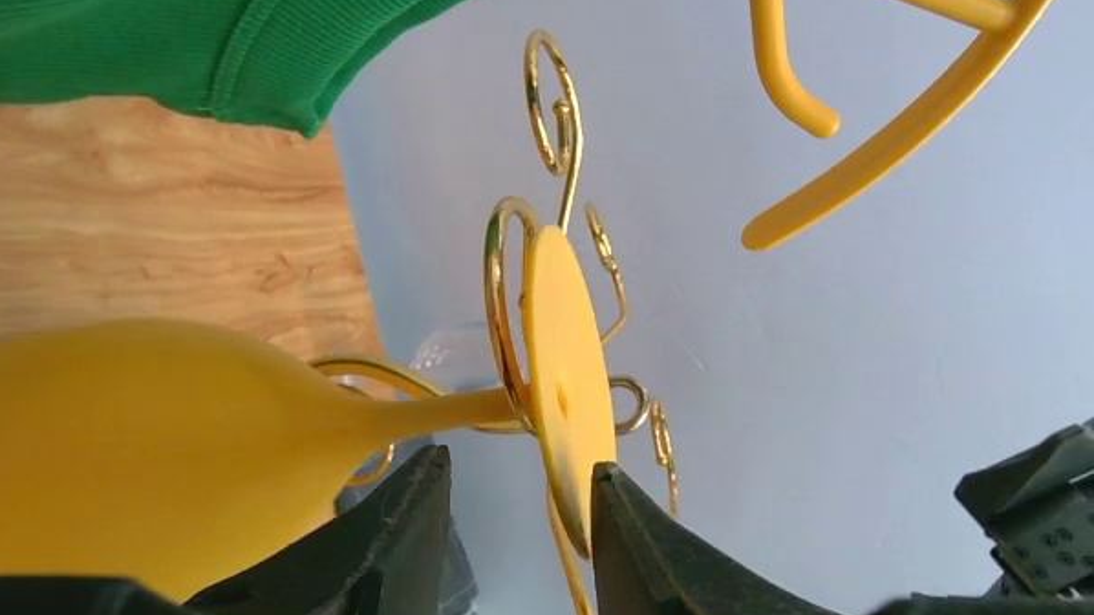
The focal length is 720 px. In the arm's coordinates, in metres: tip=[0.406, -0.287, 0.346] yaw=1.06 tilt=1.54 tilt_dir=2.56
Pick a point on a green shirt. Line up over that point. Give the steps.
Green shirt: at (249, 28)
Where the gripper would land: (516, 466)
Gap right in the picture ~ -0.071 m
Gap up in the picture ~ 0.072 m
Picture right, in the arm's axes = (cos(yaw), sin(yaw)) = (cos(1.06), sin(1.06)) = (0.489, 0.872)
Picture up, in the arm's axes = (-sin(yaw), cos(yaw)) = (-0.872, 0.489)
Move = gap right * picture right + gap up * picture up = -0.071 * (0.489, 0.872) + 0.072 * (-0.872, 0.489) = (-0.098, -0.027) m
Goal = tip + move = (0.406, -0.287) + (-0.098, -0.027) = (0.308, -0.314) m
Length of the move = sqrt((-0.098)**2 + (-0.027)**2) = 0.102 m
Lined up already (within 0.02 m)? 0.102 >= 0.02, so no
